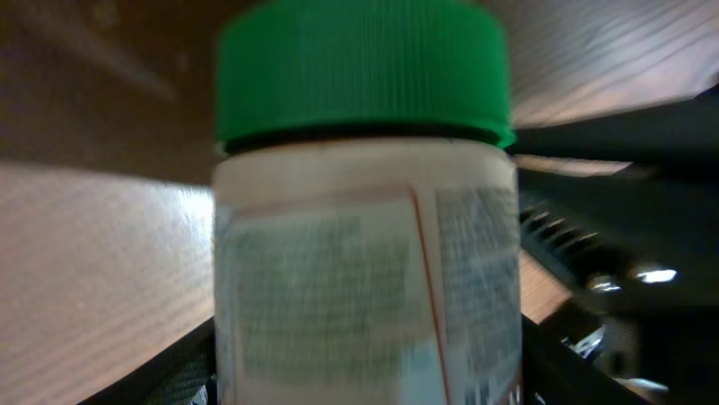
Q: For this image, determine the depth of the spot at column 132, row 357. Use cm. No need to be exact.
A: Approx. 14 cm
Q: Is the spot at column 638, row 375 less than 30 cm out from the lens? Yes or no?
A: Yes
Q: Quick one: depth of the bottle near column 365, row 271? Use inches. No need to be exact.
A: Approx. 2 in
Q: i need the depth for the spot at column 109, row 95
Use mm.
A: Approx. 91 mm
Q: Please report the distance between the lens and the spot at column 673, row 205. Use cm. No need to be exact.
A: Approx. 8 cm
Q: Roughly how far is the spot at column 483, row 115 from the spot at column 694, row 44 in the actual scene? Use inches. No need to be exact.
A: Approx. 8 in
